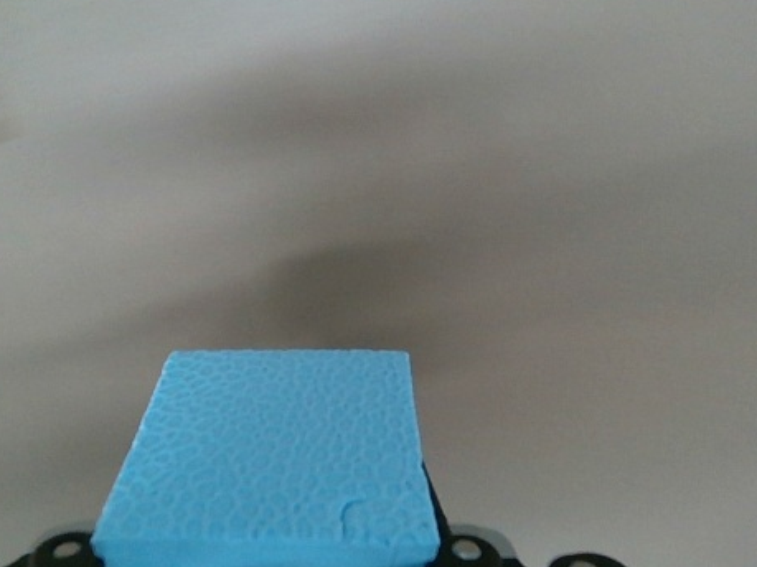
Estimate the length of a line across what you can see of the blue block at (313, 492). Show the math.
Real span: about 6.1 cm
Edges: (111, 492), (427, 492)
Apparent span = 427 - 111 = 316 px
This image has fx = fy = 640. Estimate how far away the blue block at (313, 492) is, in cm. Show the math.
Depth = focal length * real span / apparent span = 640 * 6.1 / 316 = 12.4 cm
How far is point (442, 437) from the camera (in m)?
0.292
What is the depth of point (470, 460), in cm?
29.6
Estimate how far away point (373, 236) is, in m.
0.258
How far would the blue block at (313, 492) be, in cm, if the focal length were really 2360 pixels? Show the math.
Depth = focal length * real span / apparent span = 2360 * 6.1 / 316 = 45.6 cm
